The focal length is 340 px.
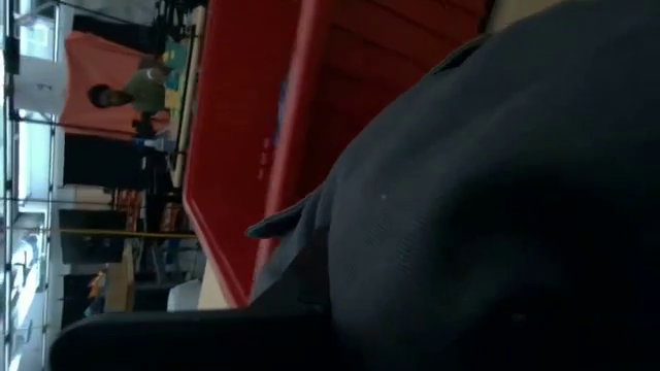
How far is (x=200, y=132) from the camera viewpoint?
0.61 m

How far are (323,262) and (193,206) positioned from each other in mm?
567

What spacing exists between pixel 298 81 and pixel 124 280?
391.8 centimetres

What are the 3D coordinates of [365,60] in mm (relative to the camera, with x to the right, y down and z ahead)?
(28, -109, 285)

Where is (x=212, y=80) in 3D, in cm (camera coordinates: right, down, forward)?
(-21.4, -19.2, 59.4)

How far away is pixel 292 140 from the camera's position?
10.67 inches

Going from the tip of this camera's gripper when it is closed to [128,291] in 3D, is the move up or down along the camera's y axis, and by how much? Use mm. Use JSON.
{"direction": "down", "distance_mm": 1028}

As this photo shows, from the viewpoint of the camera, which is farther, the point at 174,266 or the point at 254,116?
the point at 174,266

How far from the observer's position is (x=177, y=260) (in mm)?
3544

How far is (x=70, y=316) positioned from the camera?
154.94 inches

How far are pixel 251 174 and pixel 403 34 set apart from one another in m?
0.46

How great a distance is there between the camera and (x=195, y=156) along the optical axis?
2.026ft

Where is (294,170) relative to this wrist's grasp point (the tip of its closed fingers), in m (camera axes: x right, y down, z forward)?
(-0.042, -0.034, 0.167)

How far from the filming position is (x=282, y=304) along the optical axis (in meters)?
0.06

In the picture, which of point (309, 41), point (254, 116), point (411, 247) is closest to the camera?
point (411, 247)

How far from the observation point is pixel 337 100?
0.28m

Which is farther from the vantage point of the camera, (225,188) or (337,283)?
(225,188)

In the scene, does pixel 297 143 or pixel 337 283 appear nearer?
pixel 337 283

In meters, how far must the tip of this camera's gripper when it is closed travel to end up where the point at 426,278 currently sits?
0.05

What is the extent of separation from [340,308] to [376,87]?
26.5 cm

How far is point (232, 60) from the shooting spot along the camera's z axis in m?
0.60

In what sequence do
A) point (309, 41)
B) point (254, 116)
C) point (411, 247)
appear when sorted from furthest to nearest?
1. point (254, 116)
2. point (309, 41)
3. point (411, 247)

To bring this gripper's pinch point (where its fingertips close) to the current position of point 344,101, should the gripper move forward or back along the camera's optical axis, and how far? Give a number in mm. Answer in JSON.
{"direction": "forward", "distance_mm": 175}

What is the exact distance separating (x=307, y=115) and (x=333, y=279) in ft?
0.71

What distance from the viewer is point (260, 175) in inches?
26.95

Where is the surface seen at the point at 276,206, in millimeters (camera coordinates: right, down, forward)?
(-48, 16, 286)

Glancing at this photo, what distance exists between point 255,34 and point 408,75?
395 mm
